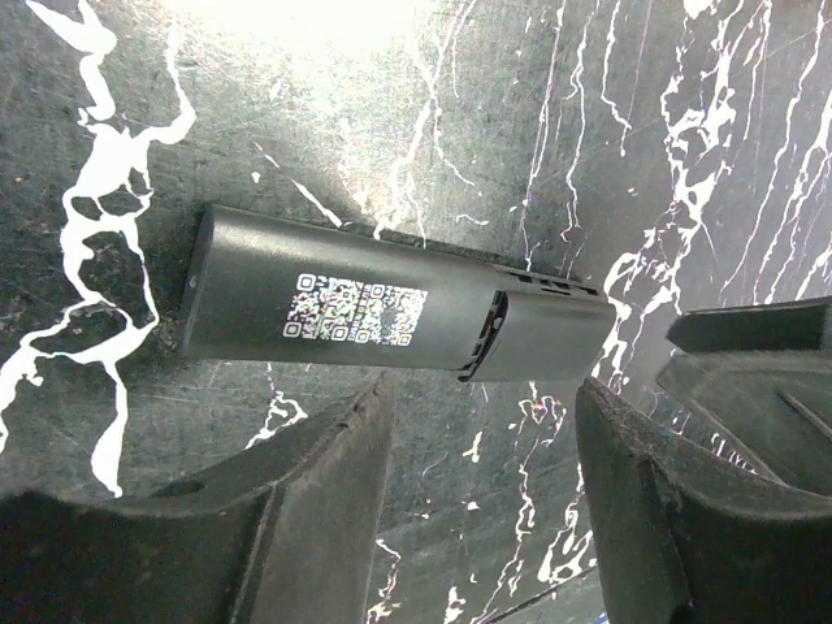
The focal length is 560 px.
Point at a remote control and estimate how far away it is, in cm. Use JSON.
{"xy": [393, 312], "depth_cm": 16.5}
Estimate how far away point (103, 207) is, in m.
0.126
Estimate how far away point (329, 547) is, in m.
0.093
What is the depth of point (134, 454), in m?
0.155
